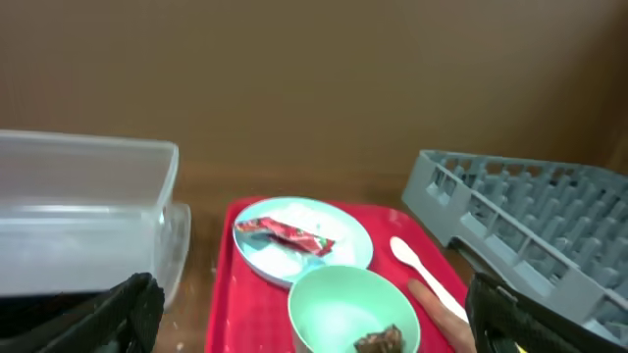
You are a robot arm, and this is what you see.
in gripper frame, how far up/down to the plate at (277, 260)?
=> 18.3cm down.
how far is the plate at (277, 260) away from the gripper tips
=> 29.4cm.
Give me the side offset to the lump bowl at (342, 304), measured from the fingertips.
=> 3.1cm right.
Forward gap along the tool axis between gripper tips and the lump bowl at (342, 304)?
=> 17.4cm.
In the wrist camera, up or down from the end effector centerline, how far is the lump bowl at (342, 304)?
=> 19.9cm down.
